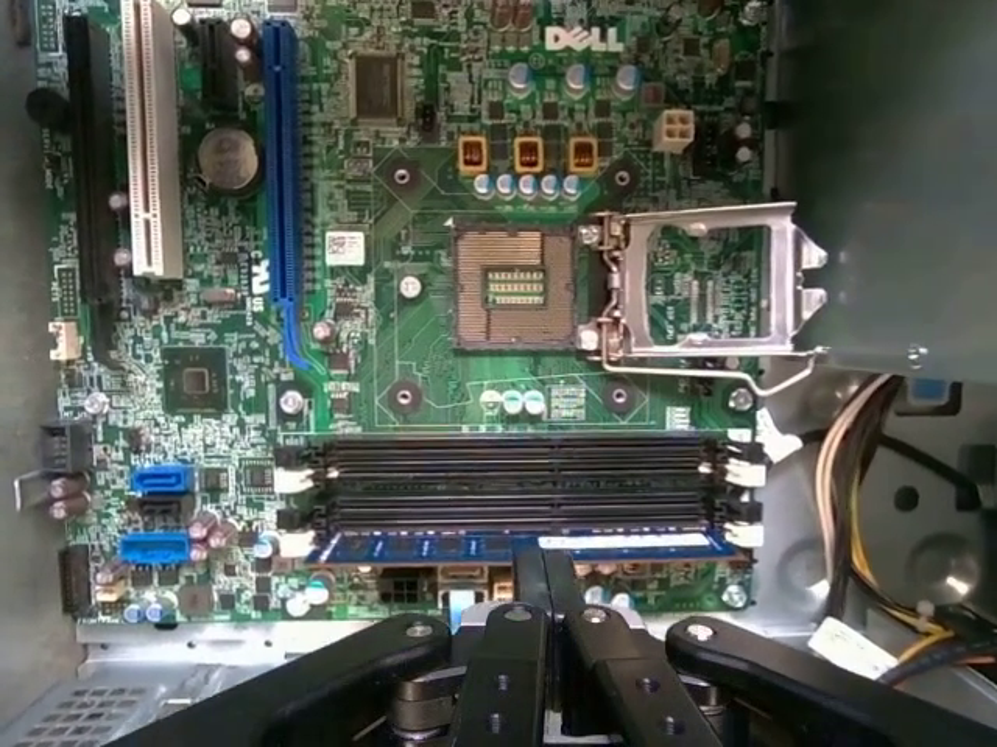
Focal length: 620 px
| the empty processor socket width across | 40 mm |
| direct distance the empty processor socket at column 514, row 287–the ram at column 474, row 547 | 88 mm |
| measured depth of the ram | 200 mm |
